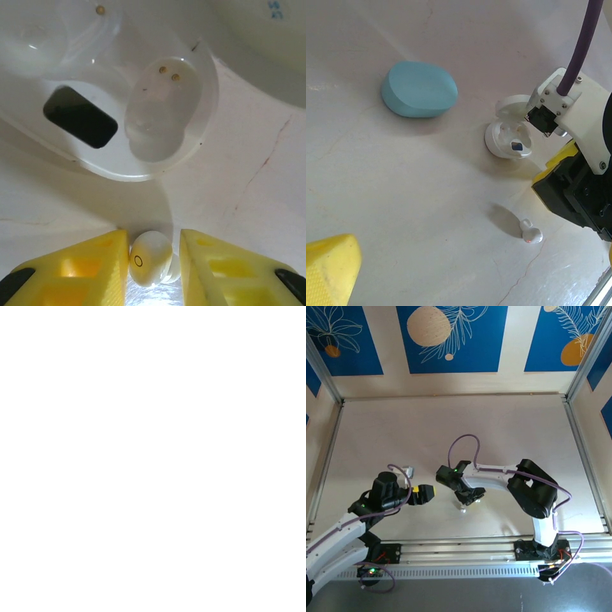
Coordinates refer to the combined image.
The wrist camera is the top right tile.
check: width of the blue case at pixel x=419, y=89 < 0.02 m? No
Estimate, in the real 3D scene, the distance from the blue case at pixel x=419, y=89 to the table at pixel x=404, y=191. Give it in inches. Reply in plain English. The Euclidean distance from the blue case at pixel x=419, y=89 to the table at pixel x=404, y=191 measures 3.0 in.
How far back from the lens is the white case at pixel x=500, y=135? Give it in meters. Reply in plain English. The estimated depth of the white case at pixel x=500, y=135 from the camera is 0.243 m.
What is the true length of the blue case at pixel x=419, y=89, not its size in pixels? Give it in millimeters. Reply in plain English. From one end to the other, the blue case at pixel x=419, y=89 is roughly 61 mm.
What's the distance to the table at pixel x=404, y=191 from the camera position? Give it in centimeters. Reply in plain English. The table at pixel x=404, y=191 is at a depth of 18.6 cm.
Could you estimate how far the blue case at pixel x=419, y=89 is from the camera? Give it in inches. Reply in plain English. The blue case at pixel x=419, y=89 appears at a camera distance of 7.4 in.
